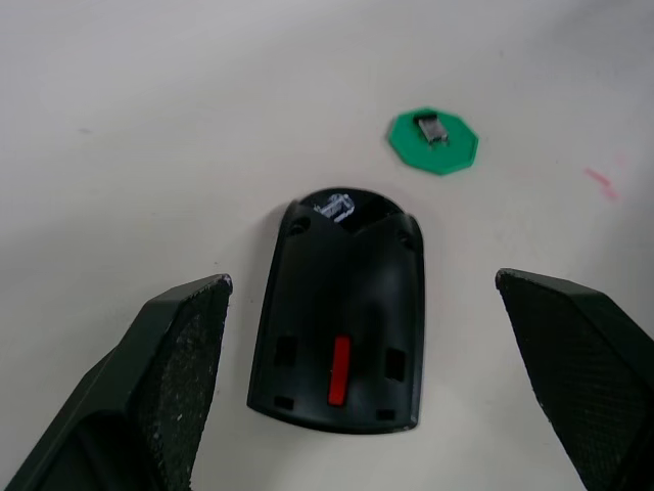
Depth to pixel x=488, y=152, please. 8.6 in
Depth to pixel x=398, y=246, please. 6.1 in
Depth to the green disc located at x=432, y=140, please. 8.4 in
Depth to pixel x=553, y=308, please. 3.1 in
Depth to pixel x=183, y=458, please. 2.7 in
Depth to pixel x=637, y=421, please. 2.3 in
